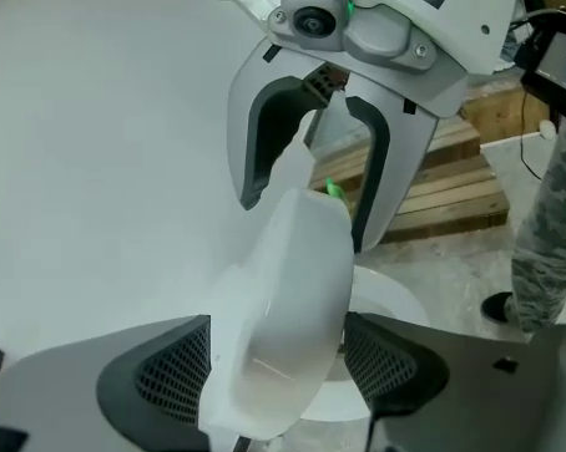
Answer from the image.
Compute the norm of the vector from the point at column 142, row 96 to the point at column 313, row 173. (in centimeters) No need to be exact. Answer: 115 centimeters
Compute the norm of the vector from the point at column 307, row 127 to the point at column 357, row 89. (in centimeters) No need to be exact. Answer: 159 centimeters
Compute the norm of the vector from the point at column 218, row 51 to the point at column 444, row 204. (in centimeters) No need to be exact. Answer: 152 centimeters
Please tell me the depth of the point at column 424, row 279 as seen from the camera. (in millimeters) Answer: 685 millimeters
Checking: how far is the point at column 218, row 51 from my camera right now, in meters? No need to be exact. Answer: 0.89 meters
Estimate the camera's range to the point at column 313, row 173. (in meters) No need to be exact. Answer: 1.38 meters
